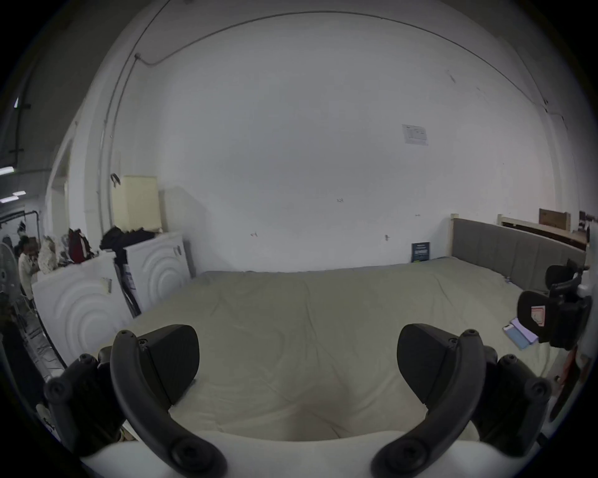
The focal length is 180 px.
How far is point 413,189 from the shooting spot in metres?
1.115

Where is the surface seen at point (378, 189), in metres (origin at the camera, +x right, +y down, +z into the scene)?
(0.564, -0.359, 1.146)

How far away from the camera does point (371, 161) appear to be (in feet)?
3.656

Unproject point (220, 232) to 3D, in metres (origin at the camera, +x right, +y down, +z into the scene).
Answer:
(-0.627, -0.057, 1.319)

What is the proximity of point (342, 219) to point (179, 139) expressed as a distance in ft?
5.215

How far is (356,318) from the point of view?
618 millimetres

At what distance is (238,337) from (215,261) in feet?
3.143

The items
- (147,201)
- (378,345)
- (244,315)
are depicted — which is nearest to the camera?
(378,345)

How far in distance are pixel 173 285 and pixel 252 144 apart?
1.196 metres

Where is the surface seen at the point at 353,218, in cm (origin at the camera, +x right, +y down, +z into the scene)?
(38.6, -15.1, 120.1)

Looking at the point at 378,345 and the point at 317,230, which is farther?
the point at 317,230

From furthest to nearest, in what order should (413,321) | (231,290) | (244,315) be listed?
(231,290), (244,315), (413,321)

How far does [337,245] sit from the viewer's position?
4.086 ft

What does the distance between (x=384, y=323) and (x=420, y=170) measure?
1157 millimetres

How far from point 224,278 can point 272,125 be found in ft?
3.767

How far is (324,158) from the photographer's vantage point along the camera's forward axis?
1.144 metres

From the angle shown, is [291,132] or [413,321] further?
[291,132]

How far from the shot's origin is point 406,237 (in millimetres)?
1188

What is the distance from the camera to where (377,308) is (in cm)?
66.7

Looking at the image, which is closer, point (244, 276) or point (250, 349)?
point (250, 349)

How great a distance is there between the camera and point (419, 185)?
3.619 ft

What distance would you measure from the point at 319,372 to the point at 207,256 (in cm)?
129.8

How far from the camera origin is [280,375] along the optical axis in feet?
1.288
